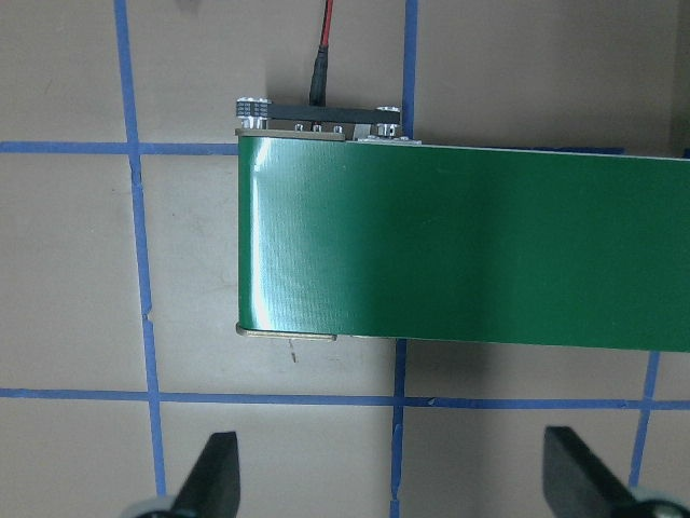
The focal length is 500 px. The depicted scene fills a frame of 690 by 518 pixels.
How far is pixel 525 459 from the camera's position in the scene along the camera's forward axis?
0.50 m

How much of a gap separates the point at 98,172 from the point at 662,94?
0.49 metres

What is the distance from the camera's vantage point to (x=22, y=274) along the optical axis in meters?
0.47

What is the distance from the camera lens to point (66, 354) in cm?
48.5

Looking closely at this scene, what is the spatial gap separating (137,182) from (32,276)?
138mm

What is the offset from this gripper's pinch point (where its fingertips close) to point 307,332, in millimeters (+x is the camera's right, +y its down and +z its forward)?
(-44, 0, 237)

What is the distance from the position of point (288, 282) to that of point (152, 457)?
0.27m

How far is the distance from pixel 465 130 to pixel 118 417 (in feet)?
1.42

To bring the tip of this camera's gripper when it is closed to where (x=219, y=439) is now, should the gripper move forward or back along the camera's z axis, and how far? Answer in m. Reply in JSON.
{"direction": "back", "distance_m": 0.019}

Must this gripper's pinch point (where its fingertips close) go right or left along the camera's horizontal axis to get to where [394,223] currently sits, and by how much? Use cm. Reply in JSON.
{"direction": "right", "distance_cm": 2.3}

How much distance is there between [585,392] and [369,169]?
312mm

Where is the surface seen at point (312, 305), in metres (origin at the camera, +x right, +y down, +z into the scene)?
(-0.028, 0.035, 0.393)

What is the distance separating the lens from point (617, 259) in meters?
0.38

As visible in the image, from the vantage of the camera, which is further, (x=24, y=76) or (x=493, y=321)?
(x=24, y=76)

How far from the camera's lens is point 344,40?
41.7 centimetres

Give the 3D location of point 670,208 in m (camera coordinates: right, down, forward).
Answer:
(0.242, -0.039, 0.375)

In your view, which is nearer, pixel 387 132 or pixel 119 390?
pixel 387 132

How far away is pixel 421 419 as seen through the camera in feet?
1.62

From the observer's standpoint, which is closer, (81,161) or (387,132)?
(387,132)

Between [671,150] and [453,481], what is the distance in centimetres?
37.3

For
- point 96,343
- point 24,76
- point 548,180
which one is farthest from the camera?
point 96,343

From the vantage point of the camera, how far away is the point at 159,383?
0.49 metres

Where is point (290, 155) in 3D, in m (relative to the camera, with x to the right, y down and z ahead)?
(-0.042, -0.078, 0.369)

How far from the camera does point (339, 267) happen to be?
387 mm

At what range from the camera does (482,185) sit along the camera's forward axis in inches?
14.66

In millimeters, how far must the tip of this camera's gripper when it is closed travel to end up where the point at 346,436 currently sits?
360

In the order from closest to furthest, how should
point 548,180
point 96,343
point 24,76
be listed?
point 548,180 < point 24,76 < point 96,343
